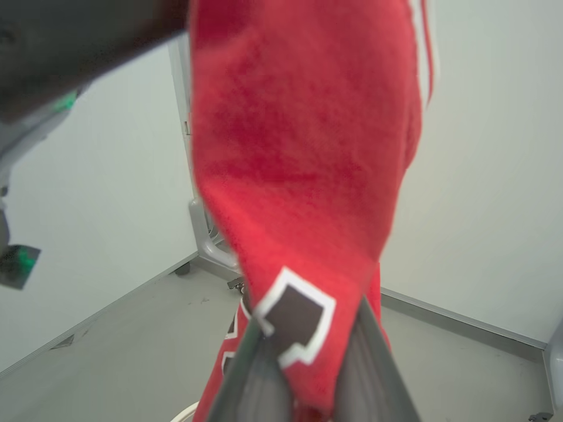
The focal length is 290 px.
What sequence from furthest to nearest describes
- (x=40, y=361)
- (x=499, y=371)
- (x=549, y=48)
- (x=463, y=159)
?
1. (x=40, y=361)
2. (x=499, y=371)
3. (x=463, y=159)
4. (x=549, y=48)

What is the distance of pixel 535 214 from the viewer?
19.46 inches

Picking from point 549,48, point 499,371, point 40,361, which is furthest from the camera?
point 40,361

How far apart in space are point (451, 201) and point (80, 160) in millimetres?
749

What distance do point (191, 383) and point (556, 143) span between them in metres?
0.832

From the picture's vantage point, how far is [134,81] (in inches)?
24.56

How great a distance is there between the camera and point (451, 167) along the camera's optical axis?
54.6 cm

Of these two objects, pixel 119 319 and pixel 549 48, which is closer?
pixel 549 48

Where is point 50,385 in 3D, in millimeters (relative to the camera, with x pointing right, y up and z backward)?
(-496, -375, -626)

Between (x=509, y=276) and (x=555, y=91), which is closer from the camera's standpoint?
(x=555, y=91)

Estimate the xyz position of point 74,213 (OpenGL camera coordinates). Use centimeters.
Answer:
(-41.5, -0.5, -59.9)

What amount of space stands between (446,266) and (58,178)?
81.8cm

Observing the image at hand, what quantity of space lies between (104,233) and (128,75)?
342 millimetres

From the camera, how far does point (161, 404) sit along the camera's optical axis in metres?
0.579

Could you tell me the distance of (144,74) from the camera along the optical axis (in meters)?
0.636

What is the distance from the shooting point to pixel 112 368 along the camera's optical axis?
0.658 meters

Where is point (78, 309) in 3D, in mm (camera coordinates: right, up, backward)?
(-444, -217, -651)

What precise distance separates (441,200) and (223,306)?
61.7 centimetres

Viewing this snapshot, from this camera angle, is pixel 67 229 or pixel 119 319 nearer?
pixel 67 229

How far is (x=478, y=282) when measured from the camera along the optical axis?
598mm

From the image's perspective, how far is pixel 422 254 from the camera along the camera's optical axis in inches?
25.42

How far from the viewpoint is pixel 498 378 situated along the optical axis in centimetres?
57.5

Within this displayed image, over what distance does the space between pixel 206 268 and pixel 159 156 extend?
40.4cm
